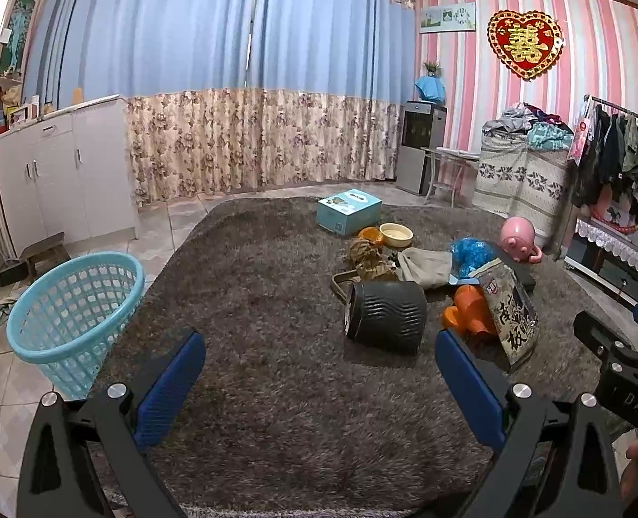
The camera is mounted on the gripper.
Work out how far the surface at (455, 179) is from the shaggy rug located at (264, 328). Use a full sentence.
The real-world distance between the surface at (455, 179) and the shaggy rug located at (264, 328) is approximately 2.83 meters.

Quick check: how far is the surface at (159, 228) from the surface at (293, 73)? Use a full sentence.
The distance separating the surface at (159, 228) and the surface at (293, 73) is roughly 1.75 meters.

Please determine how far apart the surface at (291, 23) and the surface at (432, 42) are. Use a full sentence.
Measured point to point, the surface at (291, 23) and the surface at (432, 42) are 1.69 meters apart.

Please identify which of the surface at (159, 228) and the shaggy rug located at (264, 328) is nearest the camera. Use a full sentence.
Of the two, the surface at (159, 228) and the shaggy rug located at (264, 328), the one nearest the camera is the shaggy rug located at (264, 328).

Which is closest to the camera between the surface at (293, 73) and the surface at (238, 486)? Use a full sentence.
Between the surface at (293, 73) and the surface at (238, 486), the one more in the foreground is the surface at (238, 486).

